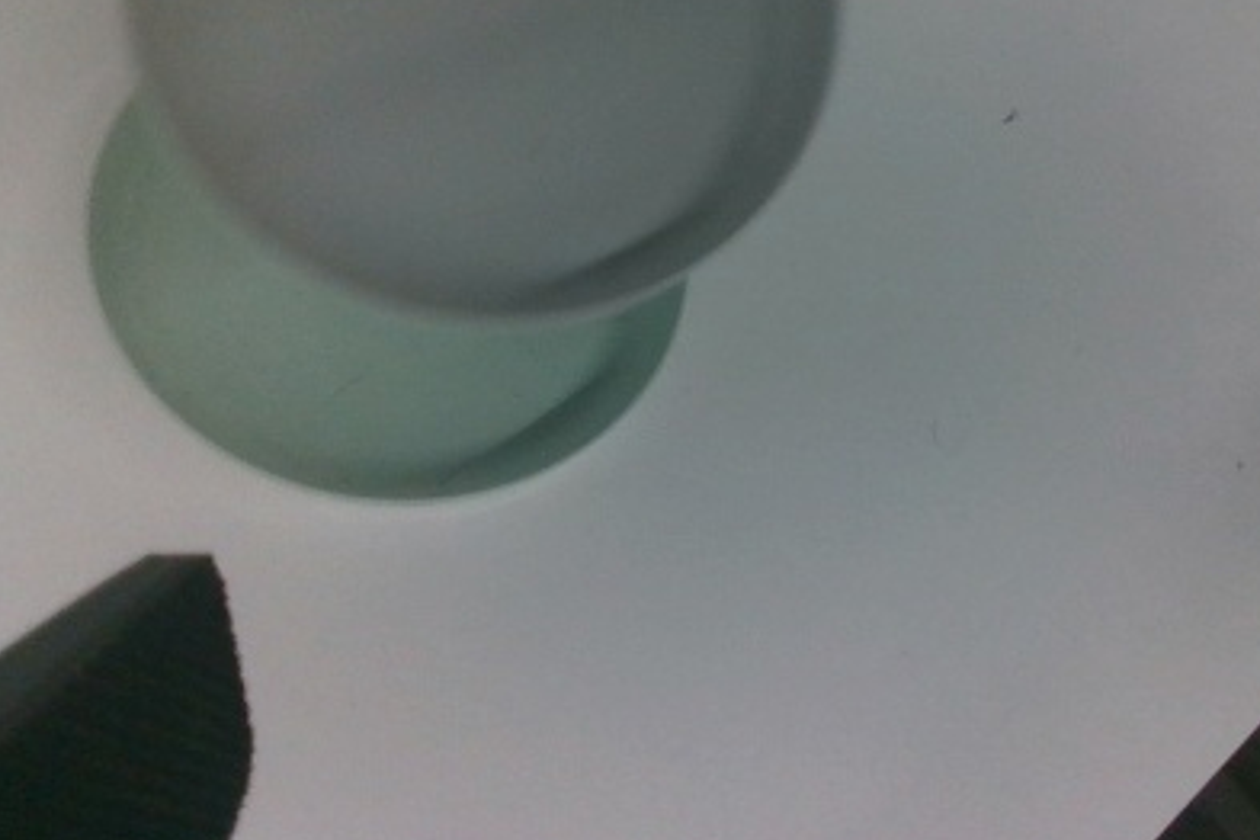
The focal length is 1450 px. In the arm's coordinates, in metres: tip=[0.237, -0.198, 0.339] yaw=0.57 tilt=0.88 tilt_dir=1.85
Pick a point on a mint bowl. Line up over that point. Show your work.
Mint bowl: pixel (296, 392)
Where the gripper would land: below the picture
Error right in the picture ≈ -0.040 m
Error up in the picture ≈ 0.145 m
Picture right, in the arm's axes = (cos(yaw), sin(yaw)) = (cos(0.57), sin(0.57)) = (0.842, 0.540)
Picture up, in the arm's axes = (-sin(yaw), cos(yaw)) = (-0.540, 0.842)
Move = error right × picture right + error up × picture up = -0.040 × (0.842, 0.540) + 0.145 × (-0.540, 0.842) = (-0.112, 0.100) m
Target = tip + move = (0.237, -0.198) + (-0.112, 0.100) = (0.125, -0.098) m
Distance to move = √((-0.112)² + 0.100²) = 0.150 m
Lined up already (within 0.02 m)? 0.150 ≥ 0.02, so no
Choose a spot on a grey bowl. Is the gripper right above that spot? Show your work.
Grey bowl: pixel (472, 8)
Where the gripper would land: below the picture
Error right in the picture ≈ -0.006 m
Error up in the picture ≈ 0.215 m
Picture right, in the arm's axes = (cos(yaw), sin(yaw)) = (cos(0.57), sin(0.57)) = (0.842, 0.540)
Picture up, in the arm's axes = (-sin(yaw), cos(yaw)) = (-0.540, 0.842)
Move = error right × picture right + error up × picture up = -0.006 × (0.842, 0.540) + 0.215 × (-0.540, 0.842) = (-0.121, 0.178) m
Target = tip + move = (0.237, -0.198) + (-0.121, 0.178) = (0.116, -0.020) m
Distance to move = √((-0.121)² + 0.178²) = 0.215 m
Lined up (within 0.02 m)? 0.215 ≥ 0.02, so no
